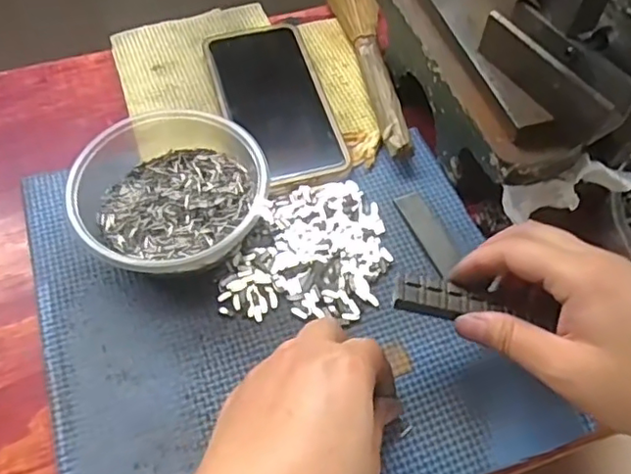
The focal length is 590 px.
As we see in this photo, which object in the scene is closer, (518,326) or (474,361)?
(518,326)

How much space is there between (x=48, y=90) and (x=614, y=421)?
0.442m

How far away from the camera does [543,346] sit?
273mm

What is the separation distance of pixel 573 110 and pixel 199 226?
223 mm

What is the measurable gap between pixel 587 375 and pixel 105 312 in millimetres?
261

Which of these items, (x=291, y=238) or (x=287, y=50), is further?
(x=287, y=50)

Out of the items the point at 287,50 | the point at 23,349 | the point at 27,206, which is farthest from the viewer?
the point at 287,50

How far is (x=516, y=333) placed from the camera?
28.4 centimetres

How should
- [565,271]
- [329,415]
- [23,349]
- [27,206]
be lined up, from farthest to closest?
[27,206] → [23,349] → [565,271] → [329,415]

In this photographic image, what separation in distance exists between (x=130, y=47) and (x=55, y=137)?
100 mm

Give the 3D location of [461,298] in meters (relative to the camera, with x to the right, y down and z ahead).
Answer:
(0.076, 0.032, 0.310)

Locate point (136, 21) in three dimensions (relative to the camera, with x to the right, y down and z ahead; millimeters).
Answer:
(-208, -252, 691)

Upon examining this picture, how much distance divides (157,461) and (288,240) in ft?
0.485

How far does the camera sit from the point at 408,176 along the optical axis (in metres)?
0.411

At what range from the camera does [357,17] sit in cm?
48.9

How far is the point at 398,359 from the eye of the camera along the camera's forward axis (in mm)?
339

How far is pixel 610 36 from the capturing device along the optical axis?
335 millimetres

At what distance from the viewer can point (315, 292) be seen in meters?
0.358

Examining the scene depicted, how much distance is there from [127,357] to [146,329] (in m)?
0.019

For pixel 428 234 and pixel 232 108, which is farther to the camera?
pixel 232 108

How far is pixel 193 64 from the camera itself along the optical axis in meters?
0.470

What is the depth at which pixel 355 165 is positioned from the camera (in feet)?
1.353

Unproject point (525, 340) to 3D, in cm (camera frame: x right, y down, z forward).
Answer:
(9.9, 4.9, 28.0)
